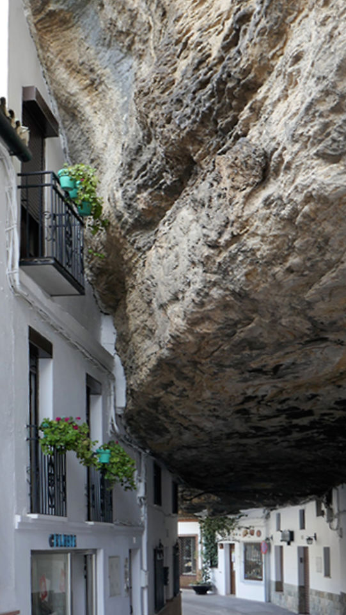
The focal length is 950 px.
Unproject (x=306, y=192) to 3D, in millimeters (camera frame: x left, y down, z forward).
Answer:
(-911, -786, 6394)

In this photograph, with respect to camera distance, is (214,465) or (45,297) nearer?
(45,297)

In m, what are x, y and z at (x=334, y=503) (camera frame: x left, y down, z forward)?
(-3.69, 4.46, 22.02)

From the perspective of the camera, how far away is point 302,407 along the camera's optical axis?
12.1m

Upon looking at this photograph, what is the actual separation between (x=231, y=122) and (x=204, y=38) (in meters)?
0.70

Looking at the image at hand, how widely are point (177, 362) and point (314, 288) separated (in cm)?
316

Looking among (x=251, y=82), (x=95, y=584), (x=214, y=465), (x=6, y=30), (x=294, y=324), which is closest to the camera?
(x=251, y=82)

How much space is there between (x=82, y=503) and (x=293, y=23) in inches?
278

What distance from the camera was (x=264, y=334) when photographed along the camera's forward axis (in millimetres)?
9029

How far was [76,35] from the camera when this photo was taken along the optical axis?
11.0 m

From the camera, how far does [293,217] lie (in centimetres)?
679

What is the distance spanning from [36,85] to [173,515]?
12.6 metres

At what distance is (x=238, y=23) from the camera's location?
676cm

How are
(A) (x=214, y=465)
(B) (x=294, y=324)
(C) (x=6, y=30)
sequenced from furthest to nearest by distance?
1. (A) (x=214, y=465)
2. (C) (x=6, y=30)
3. (B) (x=294, y=324)

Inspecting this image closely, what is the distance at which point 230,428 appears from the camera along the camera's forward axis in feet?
44.8

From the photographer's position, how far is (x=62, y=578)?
10.8 meters

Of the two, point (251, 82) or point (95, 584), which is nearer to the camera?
point (251, 82)

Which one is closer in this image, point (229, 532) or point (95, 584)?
point (95, 584)

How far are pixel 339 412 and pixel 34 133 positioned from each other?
524cm

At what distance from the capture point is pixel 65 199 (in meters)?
10.5

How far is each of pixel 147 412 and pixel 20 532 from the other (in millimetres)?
4754

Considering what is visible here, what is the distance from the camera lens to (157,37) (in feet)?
27.9

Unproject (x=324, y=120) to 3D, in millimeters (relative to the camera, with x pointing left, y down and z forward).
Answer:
(-955, -1177, 5872)
